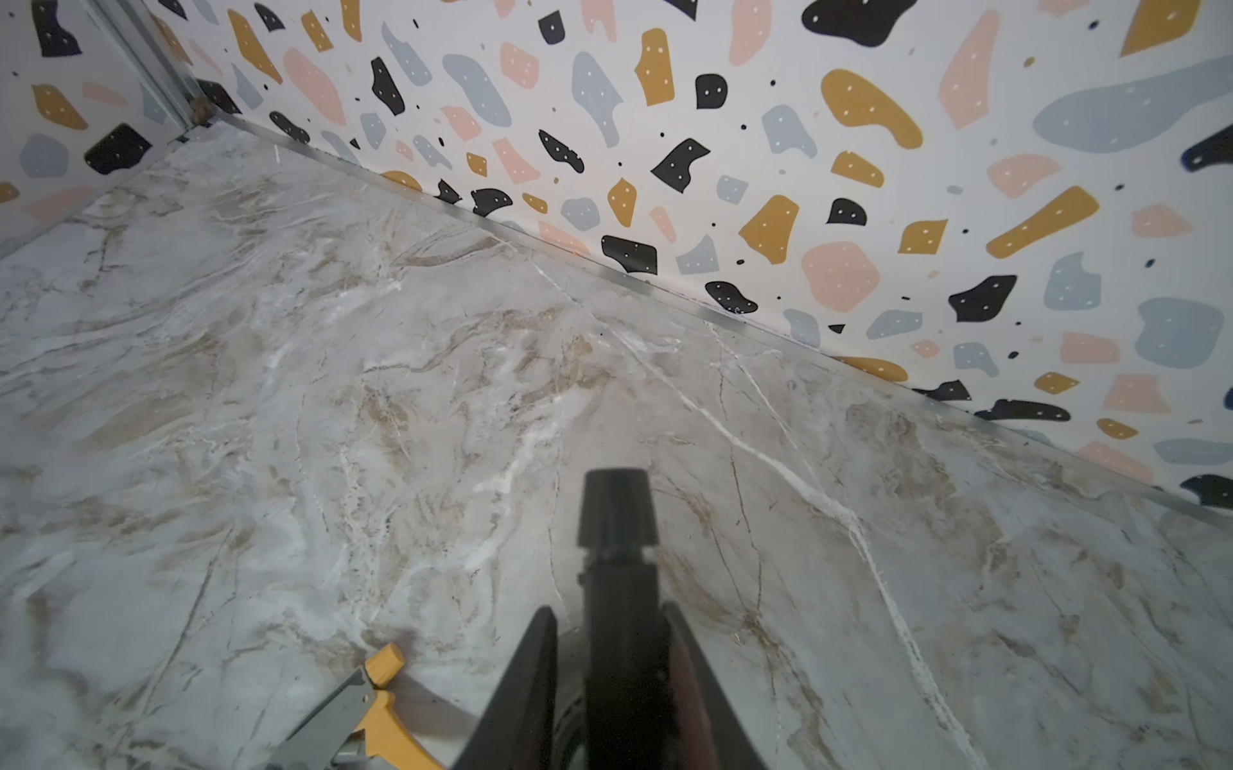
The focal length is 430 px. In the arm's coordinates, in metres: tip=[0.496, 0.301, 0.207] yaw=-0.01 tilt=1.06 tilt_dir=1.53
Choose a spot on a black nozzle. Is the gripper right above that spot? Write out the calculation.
Black nozzle: pixel (617, 533)
Spot straight below the gripper: (610, 628)
Error right in the image ~ 0.000 m
Error up in the image ~ 0.011 m
Image right, in the arm's axes = (cos(yaw), sin(yaw)) = (cos(-0.01), sin(-0.01)) = (1.000, -0.010)
Image up, in the arm's axes = (-sin(yaw), cos(yaw)) = (0.010, 1.000)
Move = error right * image right + error up * image up = 0.000 * (1.000, -0.010) + 0.011 * (0.010, 1.000) = (0.000, 0.011) m
Target = tip + move = (0.496, 0.301) + (0.000, 0.011) = (0.496, 0.312) m
Length of the move = sqrt(0.000**2 + 0.011**2) = 0.011 m
Lined up (within 0.02 m)? 0.011 < 0.02, so yes
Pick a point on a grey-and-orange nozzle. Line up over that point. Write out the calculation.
Grey-and-orange nozzle: pixel (360, 720)
Spot straight below the gripper: (610, 628)
Error right in the image ~ -0.115 m
Error up in the image ~ -0.023 m
Image right, in the arm's axes = (cos(yaw), sin(yaw)) = (cos(-0.01), sin(-0.01)) = (1.000, -0.010)
Image up, in the arm's axes = (-sin(yaw), cos(yaw)) = (0.010, 1.000)
Move = error right * image right + error up * image up = -0.115 * (1.000, -0.010) + (-0.023) * (0.010, 1.000) = (-0.115, -0.022) m
Target = tip + move = (0.496, 0.301) + (-0.115, -0.022) = (0.381, 0.279) m
Length of the move = sqrt((-0.115)**2 + (-0.022)**2) = 0.117 m
Lined up before moving (within 0.02 m)? 0.117 >= 0.02, so no
